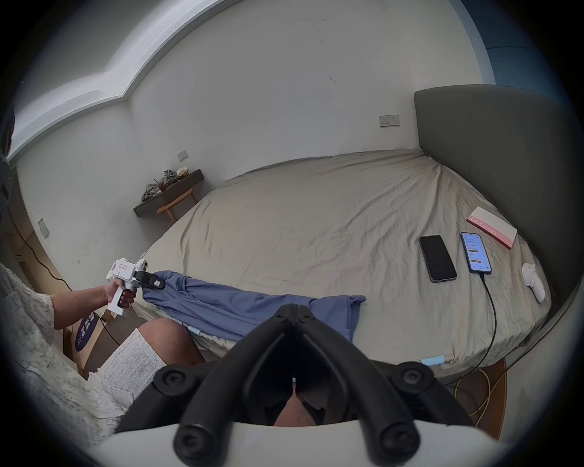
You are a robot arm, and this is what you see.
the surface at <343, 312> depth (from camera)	31.3cm
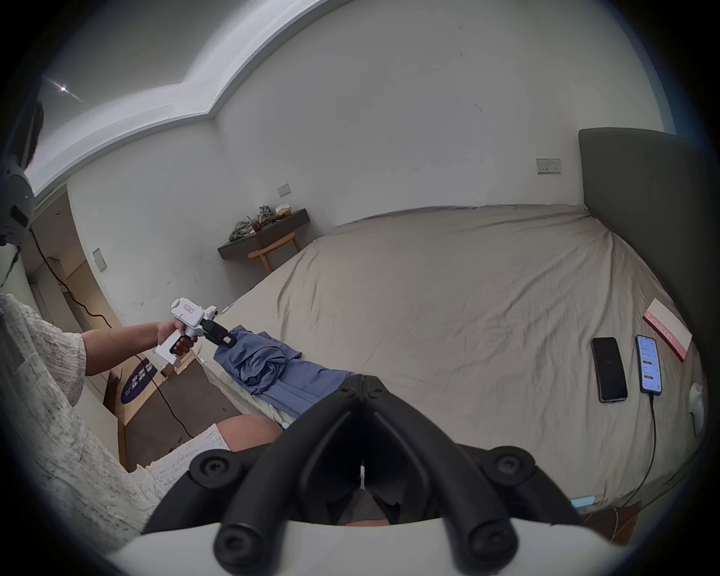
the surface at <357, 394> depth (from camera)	8.3cm
